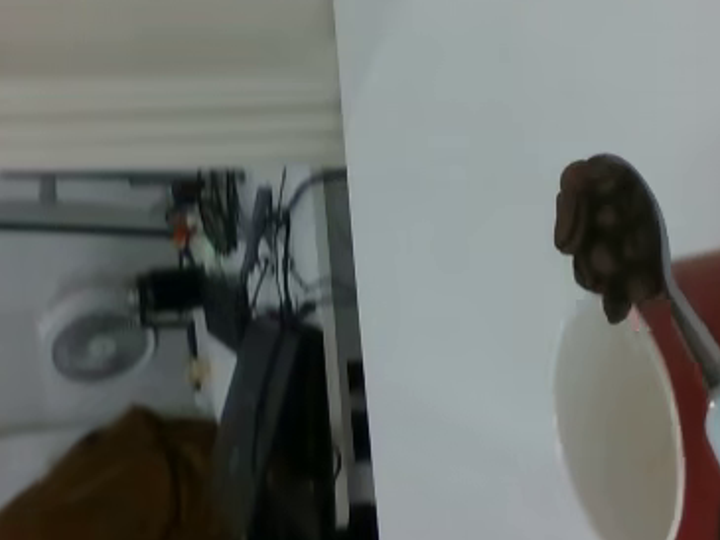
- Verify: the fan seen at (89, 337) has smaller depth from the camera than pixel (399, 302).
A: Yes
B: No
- B: No
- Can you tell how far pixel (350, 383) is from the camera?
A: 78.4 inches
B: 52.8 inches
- B: 52.8 inches
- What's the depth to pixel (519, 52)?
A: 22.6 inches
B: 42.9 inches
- A: 22.6 inches
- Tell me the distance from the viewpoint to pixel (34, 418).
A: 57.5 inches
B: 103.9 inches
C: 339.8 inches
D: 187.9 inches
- B: 103.9 inches
